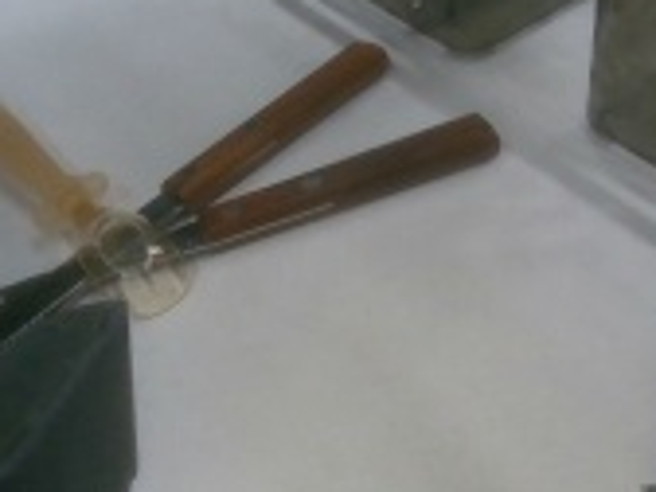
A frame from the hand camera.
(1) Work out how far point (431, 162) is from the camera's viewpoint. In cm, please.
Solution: ~26.9 cm
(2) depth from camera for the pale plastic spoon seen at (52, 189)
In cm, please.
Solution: ~28.3 cm
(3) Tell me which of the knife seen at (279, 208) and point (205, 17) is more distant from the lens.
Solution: point (205, 17)
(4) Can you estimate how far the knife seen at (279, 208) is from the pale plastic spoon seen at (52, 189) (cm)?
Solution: ~7.9 cm
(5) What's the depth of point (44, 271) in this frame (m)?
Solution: ~0.270 m
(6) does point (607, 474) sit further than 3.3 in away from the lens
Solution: yes
